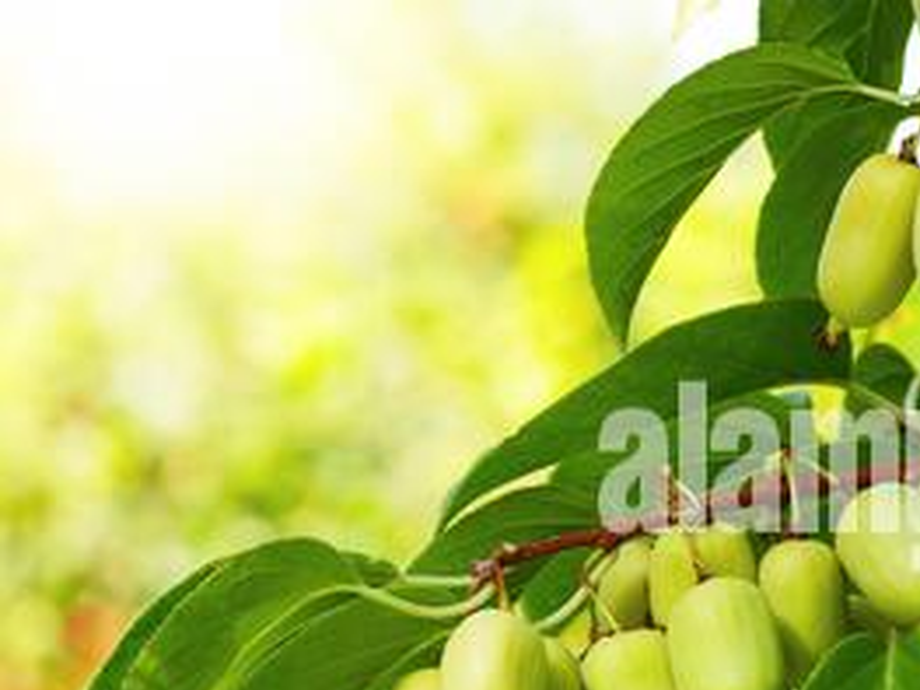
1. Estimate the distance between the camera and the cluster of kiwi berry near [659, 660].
About 56.7 centimetres
